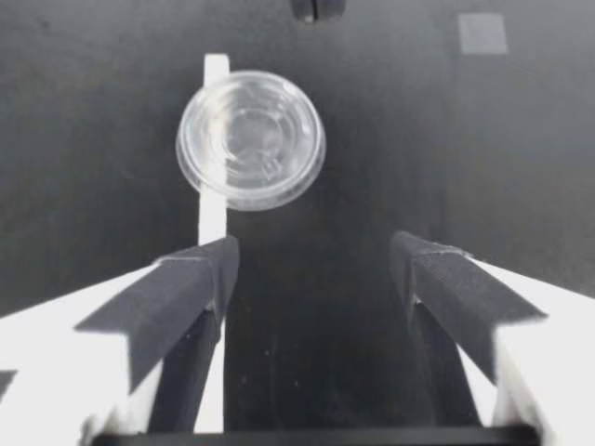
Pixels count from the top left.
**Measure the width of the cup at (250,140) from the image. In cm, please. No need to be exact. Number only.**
5

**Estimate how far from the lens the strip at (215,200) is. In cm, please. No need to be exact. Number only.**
21

